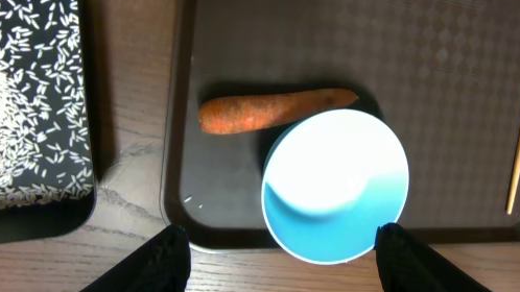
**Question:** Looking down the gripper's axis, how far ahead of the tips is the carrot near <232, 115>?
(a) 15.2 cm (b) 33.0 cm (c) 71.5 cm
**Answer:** a

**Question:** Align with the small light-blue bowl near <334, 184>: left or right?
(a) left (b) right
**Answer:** b

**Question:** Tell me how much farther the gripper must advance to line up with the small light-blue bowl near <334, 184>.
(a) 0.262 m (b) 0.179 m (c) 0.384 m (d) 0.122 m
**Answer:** b

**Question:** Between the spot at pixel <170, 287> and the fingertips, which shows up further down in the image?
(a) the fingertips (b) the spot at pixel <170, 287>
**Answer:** b

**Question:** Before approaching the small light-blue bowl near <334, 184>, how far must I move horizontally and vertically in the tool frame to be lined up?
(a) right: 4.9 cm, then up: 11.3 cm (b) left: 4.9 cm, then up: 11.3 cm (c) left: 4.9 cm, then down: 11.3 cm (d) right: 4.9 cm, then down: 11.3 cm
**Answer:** d

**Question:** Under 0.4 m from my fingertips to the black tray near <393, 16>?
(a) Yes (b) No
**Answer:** a

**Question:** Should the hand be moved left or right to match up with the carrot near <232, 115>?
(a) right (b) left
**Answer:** b

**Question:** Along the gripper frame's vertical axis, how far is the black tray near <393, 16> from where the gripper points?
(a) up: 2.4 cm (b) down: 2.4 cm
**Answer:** a

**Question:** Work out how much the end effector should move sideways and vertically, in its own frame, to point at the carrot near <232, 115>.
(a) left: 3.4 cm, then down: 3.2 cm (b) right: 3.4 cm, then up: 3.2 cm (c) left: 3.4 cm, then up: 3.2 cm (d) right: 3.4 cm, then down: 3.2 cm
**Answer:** a

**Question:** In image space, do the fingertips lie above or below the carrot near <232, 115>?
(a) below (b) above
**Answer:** a

